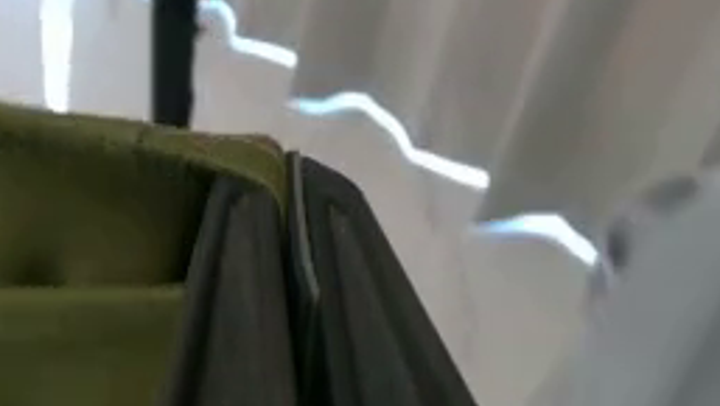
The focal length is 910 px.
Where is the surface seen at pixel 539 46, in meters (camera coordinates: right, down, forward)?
(0.246, -0.223, 1.352)

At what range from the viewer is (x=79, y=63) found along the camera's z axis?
165.1cm

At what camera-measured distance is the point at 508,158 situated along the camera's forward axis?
1.475 meters

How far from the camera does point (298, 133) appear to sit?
1622 mm

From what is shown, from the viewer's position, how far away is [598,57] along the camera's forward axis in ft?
4.400

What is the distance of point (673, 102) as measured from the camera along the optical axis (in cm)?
130.7

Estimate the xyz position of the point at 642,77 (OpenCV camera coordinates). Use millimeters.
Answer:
(377, -172, 1322)

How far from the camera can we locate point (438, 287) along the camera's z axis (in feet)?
4.722

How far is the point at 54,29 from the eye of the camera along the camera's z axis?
170.3 centimetres

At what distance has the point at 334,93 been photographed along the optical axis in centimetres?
166.7

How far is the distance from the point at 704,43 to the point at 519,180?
361 mm

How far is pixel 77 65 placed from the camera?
1.644m

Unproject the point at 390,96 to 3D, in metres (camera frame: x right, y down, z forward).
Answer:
(0.046, -0.188, 1.633)
